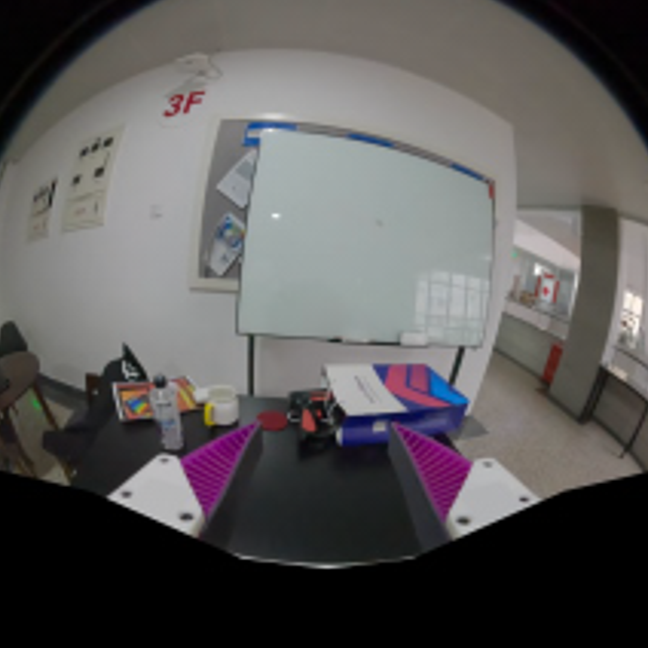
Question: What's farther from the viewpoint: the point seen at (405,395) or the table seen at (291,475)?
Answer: point seen at (405,395)

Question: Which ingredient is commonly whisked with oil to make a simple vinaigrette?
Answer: Vinegar

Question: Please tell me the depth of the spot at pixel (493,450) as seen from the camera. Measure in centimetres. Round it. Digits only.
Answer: 167

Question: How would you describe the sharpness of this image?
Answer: The image is rather soft and low in resolution, so fine details and small text are difficult to make out.

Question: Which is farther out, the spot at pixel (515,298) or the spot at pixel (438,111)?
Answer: spot at pixel (515,298)

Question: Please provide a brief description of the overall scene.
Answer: The photo shows an indoor area with white walls, viewed through a wide-angle lens above a black tabletop. Two gripper fingers with purple ribbed surfaces extend over the table, which holds a bottle, a mug, a colourful box and other small items. A large board on a stand is positioned behind the table, and a corridor is visible to the right.

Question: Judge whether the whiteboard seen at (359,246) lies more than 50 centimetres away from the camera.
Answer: yes

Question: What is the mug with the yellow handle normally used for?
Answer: Holding drinks such as coffee or tea

